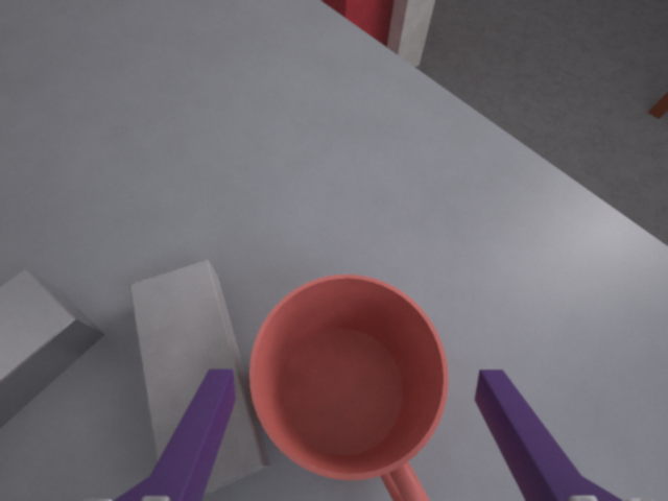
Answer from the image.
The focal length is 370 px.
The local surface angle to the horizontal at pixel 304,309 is 87°.
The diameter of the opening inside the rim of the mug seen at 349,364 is 86 millimetres.
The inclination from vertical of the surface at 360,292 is 1°.
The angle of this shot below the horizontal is 61°.
